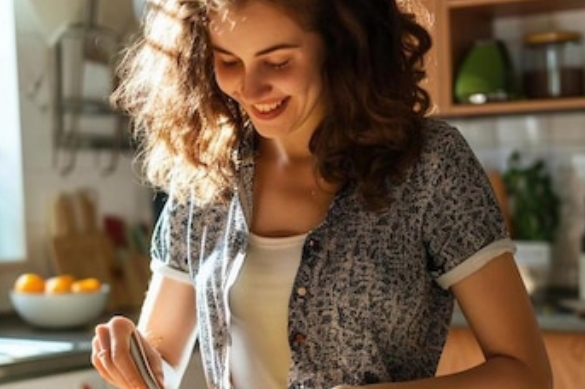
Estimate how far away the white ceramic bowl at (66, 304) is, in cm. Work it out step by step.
Opposite edges: (11, 305), (108, 299)
Physical span ≈ 23.5 cm
Span in pixels = √((108 - 11)² + (305 - 299)²) = 97 px
Focal length ≈ 1150 px
Distance from the camera = focal length · physical span / span in pixels = 1150 · 23.5 / 97 = 278.6 cm
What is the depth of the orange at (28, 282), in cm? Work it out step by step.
Opposite edges: (13, 283), (45, 285)
Physical span ≈ 7.7 cm
Span in pixels = √((45 - 13)² + (285 - 283)²) = 32 px
Distance from the camera = focal length · physical span / span in pixels = 1150 · 7.7 / 32 = 276.7 cm
